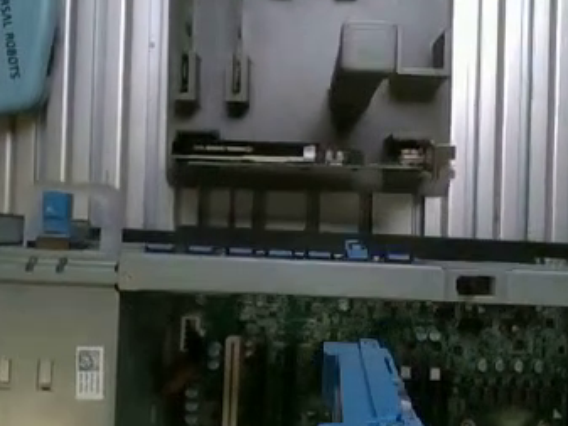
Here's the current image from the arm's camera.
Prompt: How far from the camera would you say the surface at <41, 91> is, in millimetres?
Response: 467 millimetres

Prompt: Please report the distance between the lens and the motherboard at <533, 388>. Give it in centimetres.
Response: 46.2 centimetres

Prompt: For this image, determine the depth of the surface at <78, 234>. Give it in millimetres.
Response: 343 millimetres

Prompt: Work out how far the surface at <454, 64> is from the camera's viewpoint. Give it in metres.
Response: 0.490 metres

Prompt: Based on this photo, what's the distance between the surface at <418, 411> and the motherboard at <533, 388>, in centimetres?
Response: 8.5 centimetres

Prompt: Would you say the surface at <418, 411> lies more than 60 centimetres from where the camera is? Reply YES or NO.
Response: NO

